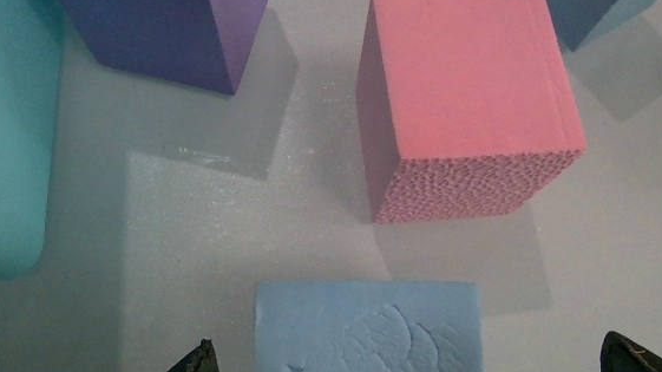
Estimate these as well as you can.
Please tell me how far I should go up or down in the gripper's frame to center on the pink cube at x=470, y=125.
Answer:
up 29 millimeters
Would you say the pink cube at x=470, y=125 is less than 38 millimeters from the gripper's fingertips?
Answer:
no
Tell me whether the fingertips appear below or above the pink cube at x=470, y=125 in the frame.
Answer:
below
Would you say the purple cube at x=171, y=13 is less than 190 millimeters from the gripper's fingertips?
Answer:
yes
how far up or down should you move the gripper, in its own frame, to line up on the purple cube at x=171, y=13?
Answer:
up 56 millimeters
